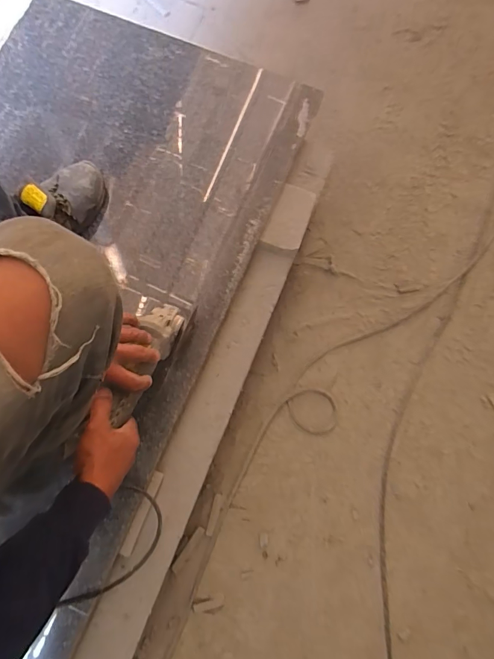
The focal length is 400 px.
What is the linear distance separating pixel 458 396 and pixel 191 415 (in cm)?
60.8

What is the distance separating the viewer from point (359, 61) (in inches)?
44.56

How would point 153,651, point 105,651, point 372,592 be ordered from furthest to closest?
1. point 372,592
2. point 153,651
3. point 105,651

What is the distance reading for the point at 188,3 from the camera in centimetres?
108.5

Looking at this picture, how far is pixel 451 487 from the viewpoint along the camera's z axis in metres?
0.896

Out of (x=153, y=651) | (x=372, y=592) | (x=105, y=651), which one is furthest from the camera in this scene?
(x=372, y=592)

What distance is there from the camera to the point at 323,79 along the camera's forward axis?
110.5cm

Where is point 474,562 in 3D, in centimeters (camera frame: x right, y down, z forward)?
(43.9, 47.8, 86.8)

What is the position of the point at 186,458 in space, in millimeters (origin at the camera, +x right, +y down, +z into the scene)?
(-116, 233, 683)

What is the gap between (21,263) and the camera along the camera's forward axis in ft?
0.836

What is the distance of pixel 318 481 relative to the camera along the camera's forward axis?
85.6 centimetres

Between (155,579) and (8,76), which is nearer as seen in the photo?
(155,579)

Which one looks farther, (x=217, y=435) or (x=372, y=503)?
(x=372, y=503)

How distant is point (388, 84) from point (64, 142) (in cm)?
82.9

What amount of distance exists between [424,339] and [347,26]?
849 mm

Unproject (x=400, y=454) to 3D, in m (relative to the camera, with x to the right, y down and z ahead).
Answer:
(0.304, 0.272, 0.892)

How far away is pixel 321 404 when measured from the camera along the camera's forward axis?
889mm

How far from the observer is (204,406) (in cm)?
71.0

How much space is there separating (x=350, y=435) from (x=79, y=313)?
28.77 inches

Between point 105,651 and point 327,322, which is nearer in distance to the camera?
point 105,651

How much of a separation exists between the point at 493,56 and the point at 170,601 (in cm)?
151.3

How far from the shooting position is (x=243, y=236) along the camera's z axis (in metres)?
0.755

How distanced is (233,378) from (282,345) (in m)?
0.208
